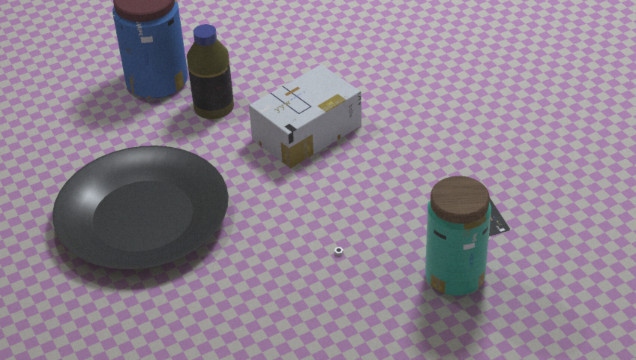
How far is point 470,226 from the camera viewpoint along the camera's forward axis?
4.387ft

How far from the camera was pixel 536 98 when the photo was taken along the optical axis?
167.3 centimetres

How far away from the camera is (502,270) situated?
4.740 ft

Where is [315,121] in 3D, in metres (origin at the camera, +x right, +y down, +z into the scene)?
(-0.003, -0.076, 1.570)

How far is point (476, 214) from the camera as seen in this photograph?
1330 mm

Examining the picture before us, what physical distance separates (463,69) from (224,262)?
483 mm

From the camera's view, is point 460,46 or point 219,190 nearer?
point 219,190

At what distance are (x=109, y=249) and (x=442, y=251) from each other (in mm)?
411

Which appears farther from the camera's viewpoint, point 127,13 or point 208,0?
point 208,0

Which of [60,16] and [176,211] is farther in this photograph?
[60,16]

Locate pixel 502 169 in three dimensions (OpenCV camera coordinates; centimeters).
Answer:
(23.8, -1.4, 157.2)

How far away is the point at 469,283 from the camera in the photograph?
139.9cm

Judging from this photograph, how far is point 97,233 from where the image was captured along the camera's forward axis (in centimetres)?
150.8

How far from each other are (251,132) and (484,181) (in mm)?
316

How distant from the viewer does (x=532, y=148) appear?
1.598 meters

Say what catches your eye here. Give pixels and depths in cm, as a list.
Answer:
- plate (140, 207): 153.9 cm
- bottle (209, 74): 161.3 cm

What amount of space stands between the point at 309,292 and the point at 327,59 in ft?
1.464

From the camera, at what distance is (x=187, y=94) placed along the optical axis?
1706mm
